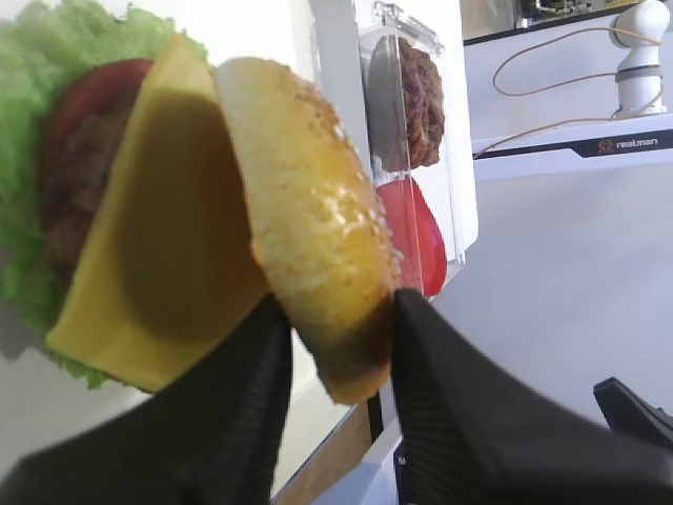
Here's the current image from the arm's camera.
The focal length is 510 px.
Left/right direction to push the cheese at (169, 278) to the bright green ruffled lettuce at (53, 46): left.
The vertical direction in the picture that takes the cheese at (169, 278) to the bright green ruffled lettuce at (53, 46) is up.
